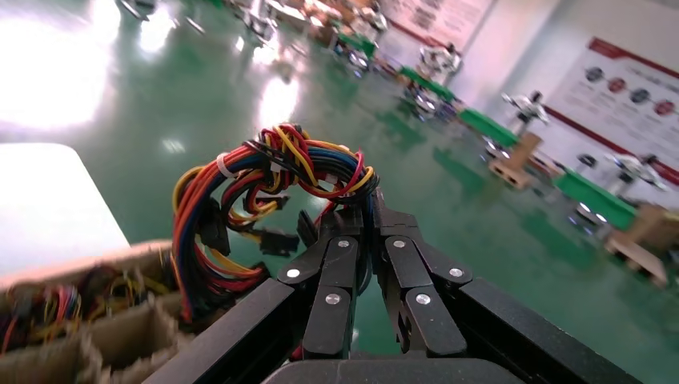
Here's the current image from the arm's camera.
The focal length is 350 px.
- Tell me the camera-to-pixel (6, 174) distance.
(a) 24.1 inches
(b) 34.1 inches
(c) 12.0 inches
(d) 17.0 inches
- b
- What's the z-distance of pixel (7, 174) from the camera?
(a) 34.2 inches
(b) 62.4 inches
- a
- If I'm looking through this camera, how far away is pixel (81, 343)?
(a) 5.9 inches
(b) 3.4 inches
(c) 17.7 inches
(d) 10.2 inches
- c
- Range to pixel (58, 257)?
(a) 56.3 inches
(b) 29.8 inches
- b
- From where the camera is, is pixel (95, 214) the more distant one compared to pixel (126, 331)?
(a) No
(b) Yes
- b
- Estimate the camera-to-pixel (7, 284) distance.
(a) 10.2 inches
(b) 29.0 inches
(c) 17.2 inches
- c
